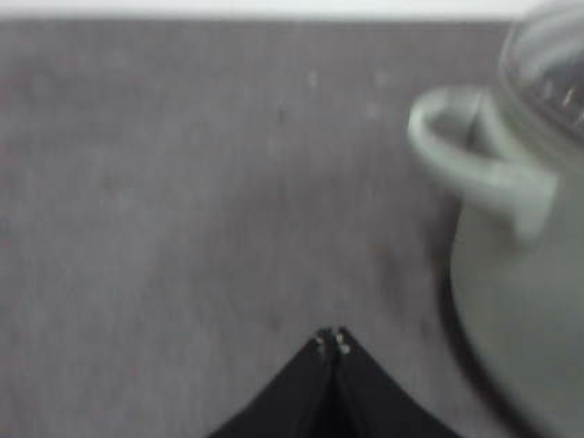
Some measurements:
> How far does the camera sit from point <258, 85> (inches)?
22.3 inches or so.
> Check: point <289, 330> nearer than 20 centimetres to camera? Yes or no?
no
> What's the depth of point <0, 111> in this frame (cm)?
That's 51.7 centimetres.
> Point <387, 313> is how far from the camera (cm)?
It's about 32.0 centimetres away.
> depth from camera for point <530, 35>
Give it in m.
Looks like 0.270 metres.
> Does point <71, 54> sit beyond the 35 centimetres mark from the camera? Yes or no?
yes
